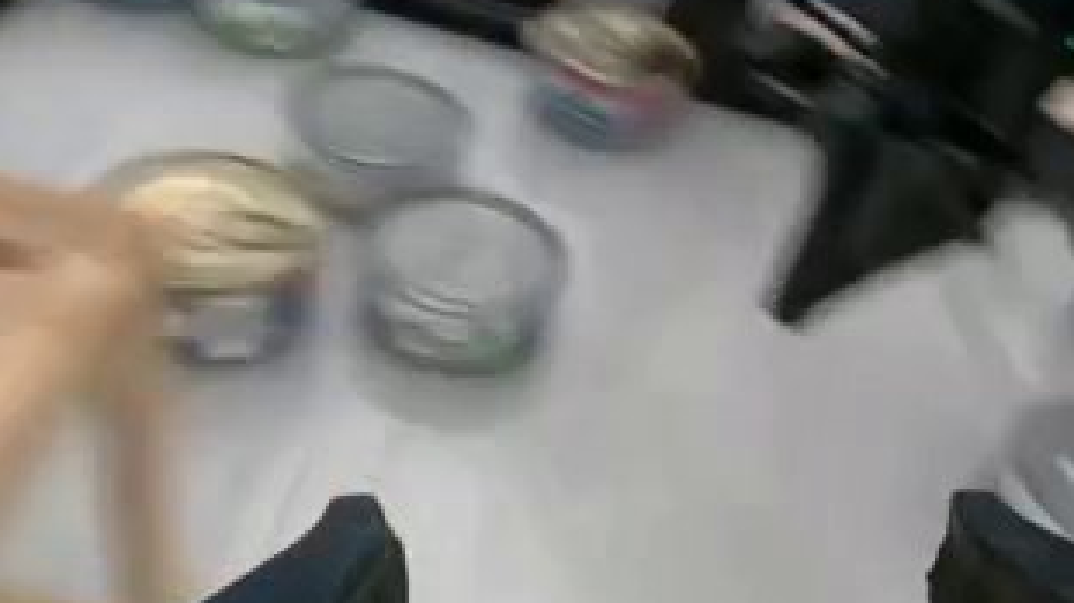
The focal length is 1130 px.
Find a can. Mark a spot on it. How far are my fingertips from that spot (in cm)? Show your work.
Where the fingertips would meet: at (664, 556), depth ≈ 11.0 cm
Can: at (240, 226), depth ≈ 43.6 cm
Forward = object depth − fingertip depth = 43.6 − 11.0 = 32.6 cm
Right of the fingertips ≈ -13.5 cm
Down from the fingertips ≈ -7.1 cm
Distance = √(forward² + right² + down²) = √(32.6² + (-13.5)² + (-7.1)²) = 36.0 cm
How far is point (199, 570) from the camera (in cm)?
37.2
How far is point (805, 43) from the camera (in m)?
0.437
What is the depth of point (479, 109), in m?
0.613
